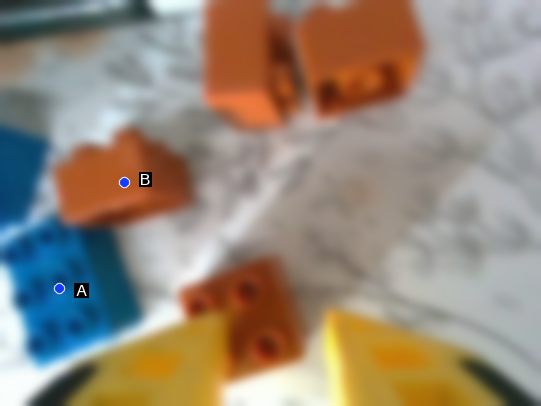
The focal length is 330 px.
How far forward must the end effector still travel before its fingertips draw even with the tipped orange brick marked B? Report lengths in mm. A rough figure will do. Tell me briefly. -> About 21 mm along the axis.
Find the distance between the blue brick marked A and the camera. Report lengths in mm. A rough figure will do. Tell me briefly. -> About 110 mm.
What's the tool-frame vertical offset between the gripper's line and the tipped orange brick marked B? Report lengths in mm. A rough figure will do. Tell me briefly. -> 36 mm up.
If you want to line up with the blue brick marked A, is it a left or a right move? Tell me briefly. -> Looks like left.
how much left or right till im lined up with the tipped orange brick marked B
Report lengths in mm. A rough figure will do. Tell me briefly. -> About 45 mm left.
